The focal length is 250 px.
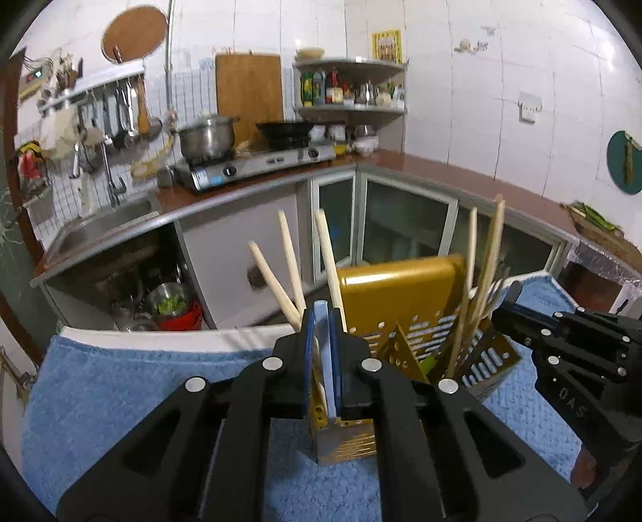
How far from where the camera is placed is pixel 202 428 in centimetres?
5.3

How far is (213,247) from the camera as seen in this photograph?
2.992 ft

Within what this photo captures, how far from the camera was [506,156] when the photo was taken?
103.9 cm

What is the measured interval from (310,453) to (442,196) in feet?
3.312

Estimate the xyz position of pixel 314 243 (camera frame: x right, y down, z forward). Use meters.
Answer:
(-0.032, -0.067, 1.241)

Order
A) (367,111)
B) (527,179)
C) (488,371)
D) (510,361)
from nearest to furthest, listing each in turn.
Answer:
1. (510,361)
2. (488,371)
3. (527,179)
4. (367,111)

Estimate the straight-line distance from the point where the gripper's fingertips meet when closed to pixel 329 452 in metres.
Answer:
0.104

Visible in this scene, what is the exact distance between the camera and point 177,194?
86.8 cm

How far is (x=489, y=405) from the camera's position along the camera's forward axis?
201mm

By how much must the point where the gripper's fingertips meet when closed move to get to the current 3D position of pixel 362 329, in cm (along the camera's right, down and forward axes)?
(3.1, 1.8, 4.3)

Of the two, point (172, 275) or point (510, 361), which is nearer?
point (510, 361)

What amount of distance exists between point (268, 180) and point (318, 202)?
0.303 m

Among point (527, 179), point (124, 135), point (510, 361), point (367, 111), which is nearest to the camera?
point (510, 361)

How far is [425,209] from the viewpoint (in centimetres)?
103.8

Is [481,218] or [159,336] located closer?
[159,336]

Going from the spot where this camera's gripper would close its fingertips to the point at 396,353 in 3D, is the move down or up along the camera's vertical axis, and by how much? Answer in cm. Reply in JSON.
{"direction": "down", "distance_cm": 4.4}

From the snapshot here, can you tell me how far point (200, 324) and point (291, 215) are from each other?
26.03 inches

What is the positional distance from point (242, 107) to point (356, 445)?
150.9 cm

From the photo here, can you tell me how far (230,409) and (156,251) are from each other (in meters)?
0.945

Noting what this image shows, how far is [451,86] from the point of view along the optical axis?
1.088m

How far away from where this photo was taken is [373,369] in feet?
0.255

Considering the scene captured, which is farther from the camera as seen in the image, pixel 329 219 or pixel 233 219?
pixel 329 219

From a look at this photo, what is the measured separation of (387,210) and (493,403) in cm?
110.6

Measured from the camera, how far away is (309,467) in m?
0.168

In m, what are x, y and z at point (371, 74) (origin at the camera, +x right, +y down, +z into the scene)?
(0.346, -1.240, 1.340)

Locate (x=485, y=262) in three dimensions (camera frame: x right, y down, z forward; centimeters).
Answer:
(11.6, 0.4, 14.7)

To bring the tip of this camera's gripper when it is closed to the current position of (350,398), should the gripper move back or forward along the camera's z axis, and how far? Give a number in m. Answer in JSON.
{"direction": "back", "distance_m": 0.063}
